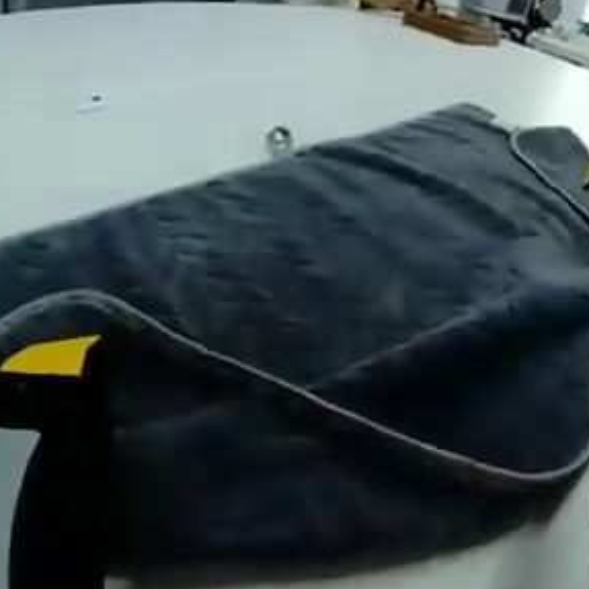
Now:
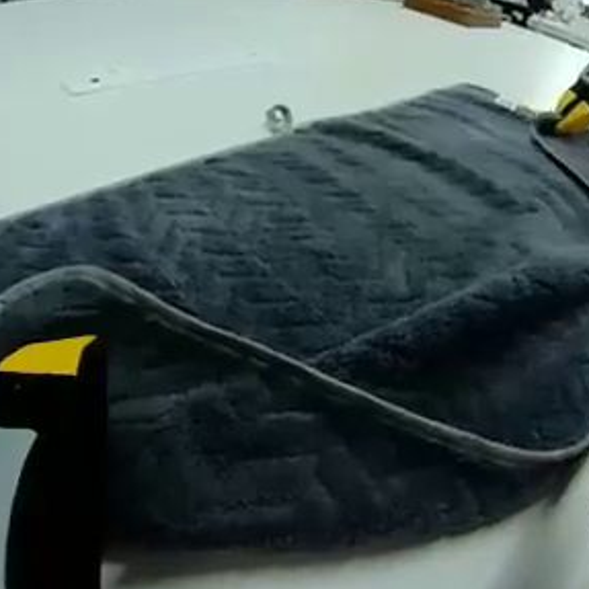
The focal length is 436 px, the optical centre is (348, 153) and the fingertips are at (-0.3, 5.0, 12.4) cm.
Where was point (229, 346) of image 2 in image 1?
[230, 371]
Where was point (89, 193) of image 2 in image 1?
[91, 215]
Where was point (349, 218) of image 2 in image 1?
[348, 243]
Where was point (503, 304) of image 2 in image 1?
[499, 331]
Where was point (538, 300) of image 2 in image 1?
[534, 326]
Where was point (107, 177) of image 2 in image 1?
[109, 199]
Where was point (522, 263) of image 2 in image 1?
[518, 289]
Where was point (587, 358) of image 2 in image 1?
[581, 380]
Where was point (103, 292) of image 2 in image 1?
[106, 317]
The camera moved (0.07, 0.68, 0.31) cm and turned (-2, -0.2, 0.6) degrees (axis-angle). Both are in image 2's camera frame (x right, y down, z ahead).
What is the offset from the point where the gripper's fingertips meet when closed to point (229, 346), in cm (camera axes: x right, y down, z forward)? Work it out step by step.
Same point in image 1: (230, 371)
Lens distortion: too large to triangulate
Depth ~ 15.4 cm
Right of the camera ~ -4.6 cm
Down from the camera ~ 7.5 cm
Offset = (right, down, depth) - fingertips = (-4.6, 7.5, 15.4) - (-0.3, 5.0, 12.4) = (-4.3, 2.5, 3.0) cm
Between the fingers? no
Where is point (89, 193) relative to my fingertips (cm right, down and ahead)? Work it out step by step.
Same point in image 1: (91, 215)
Lens distortion: too large to triangulate
Depth ~ 22.5 cm
Right of the camera ~ -15.3 cm
Down from the camera ~ 2.4 cm
Offset = (right, down, depth) - fingertips = (-15.3, 2.4, 22.5) - (-0.3, 5.0, 12.4) = (-15.0, -2.6, 10.1) cm
Between the fingers? no
